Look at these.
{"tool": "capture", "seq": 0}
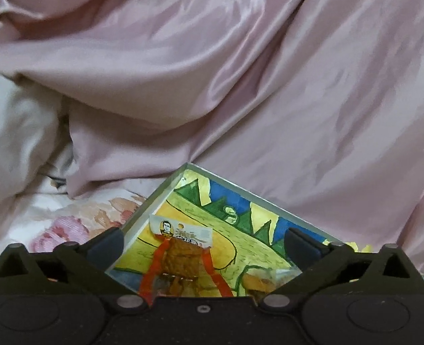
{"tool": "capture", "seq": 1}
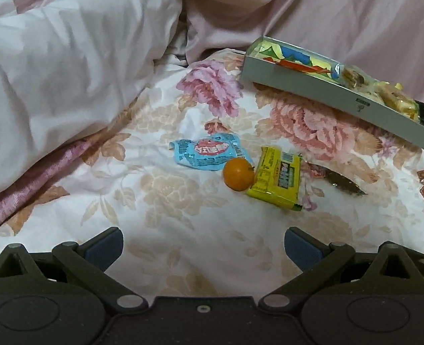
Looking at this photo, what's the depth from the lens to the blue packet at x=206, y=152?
About 0.293 m from the camera.
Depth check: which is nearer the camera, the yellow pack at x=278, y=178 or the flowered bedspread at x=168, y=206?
Going with the flowered bedspread.
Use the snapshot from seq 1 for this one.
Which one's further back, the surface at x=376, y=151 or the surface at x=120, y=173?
The surface at x=376, y=151 sits farther back.
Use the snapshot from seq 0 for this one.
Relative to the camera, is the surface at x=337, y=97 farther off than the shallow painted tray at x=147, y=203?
yes
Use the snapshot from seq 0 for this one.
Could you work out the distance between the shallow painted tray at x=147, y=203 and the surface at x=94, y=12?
roughly 0.314 m
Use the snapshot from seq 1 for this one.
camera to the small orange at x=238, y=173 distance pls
Maybe 0.260 m.
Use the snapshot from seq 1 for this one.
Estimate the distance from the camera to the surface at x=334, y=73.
Estimated at 0.491 m.
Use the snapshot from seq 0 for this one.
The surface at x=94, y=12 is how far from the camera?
I'd estimate 0.306 m.
